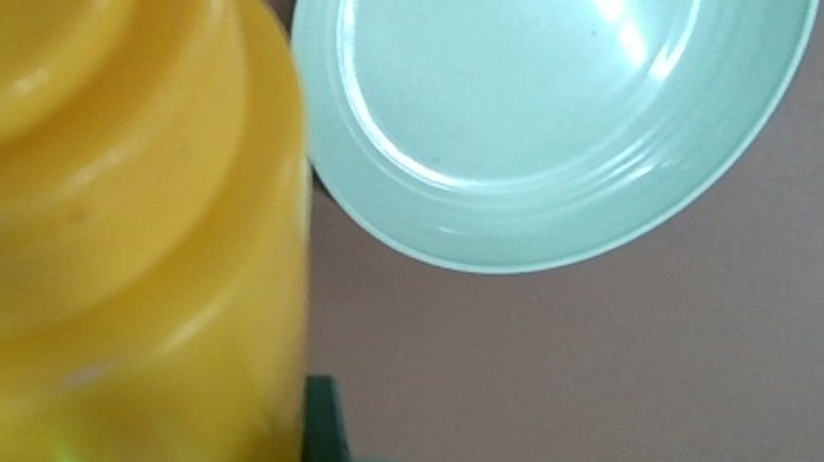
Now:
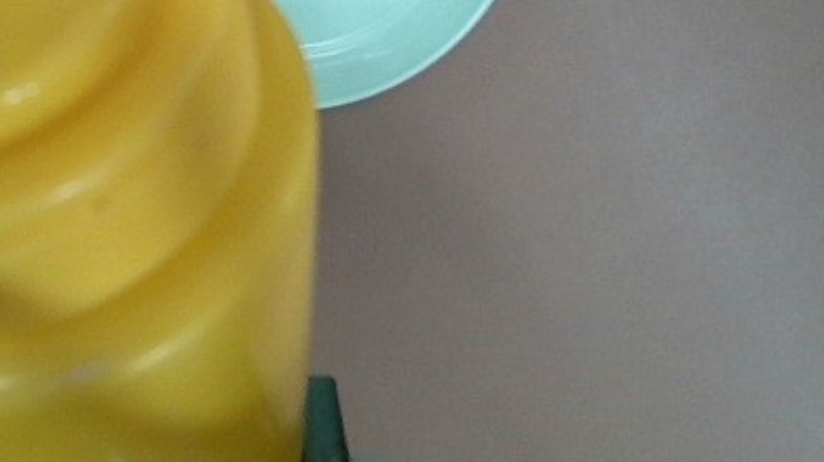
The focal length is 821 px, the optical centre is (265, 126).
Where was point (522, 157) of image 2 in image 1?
[780, 227]
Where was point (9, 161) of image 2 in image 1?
moved
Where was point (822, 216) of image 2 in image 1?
out of view
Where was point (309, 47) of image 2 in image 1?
[568, 184]
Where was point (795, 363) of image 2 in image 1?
out of view
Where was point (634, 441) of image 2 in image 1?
out of view
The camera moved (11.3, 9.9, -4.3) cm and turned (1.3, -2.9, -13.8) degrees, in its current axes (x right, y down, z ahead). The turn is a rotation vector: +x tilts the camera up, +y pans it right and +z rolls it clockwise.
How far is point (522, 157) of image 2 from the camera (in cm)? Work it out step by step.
Same point in image 1: (780, 227)
Lens distortion: small
With the camera's turn undone = (780, 227) rotated by (-1.3, 2.9, 13.8) degrees = (799, 379)
Disparity in x = 799 - 522 = 277 px
Pixels from centre = 799 - 265 = 534 px
Depth = (focal length * move right - pixels from centre * move ahead) / disparity = (821 * 11.3 - 534 * (-4.3)) / 277 = (9277.3 - (-2296.2)) / 277 = 11573.5 / 277 = 41.8 cm
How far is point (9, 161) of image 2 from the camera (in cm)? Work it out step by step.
Same point in image 1: it moved, so can't triangulate
Depth by eye ~ 5.8 cm
